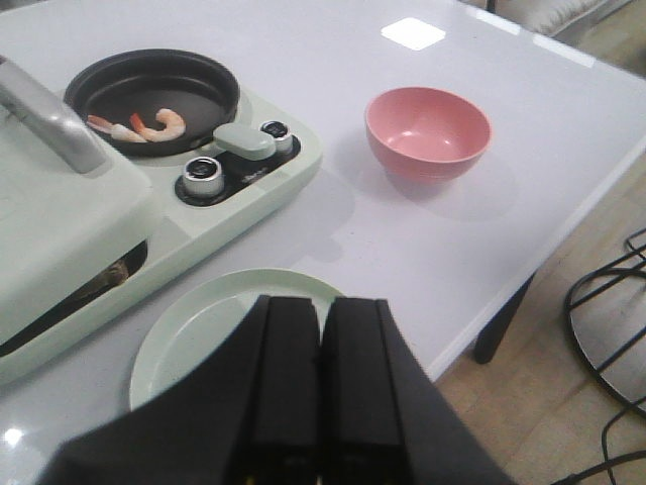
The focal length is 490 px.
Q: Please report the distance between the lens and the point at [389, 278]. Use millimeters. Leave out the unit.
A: 456
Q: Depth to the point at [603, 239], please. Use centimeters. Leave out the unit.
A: 165.0
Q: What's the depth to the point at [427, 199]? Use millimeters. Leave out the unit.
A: 531
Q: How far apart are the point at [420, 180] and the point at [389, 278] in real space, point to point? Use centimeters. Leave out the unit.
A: 10.9
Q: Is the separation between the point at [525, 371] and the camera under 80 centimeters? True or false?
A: false
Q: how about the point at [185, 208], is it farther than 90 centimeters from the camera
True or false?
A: false
